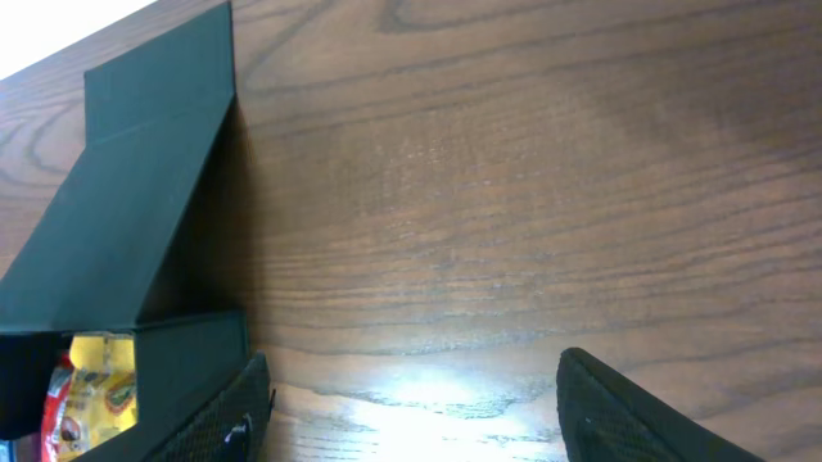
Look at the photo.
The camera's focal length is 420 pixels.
From where this photo was taken, how far away is the lid at (75, 284) (cm)? Answer in JSON.
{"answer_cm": 27.9}

Do we move right or left to line up with the lid at (75, 284)? Answer in JSON.
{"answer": "left"}

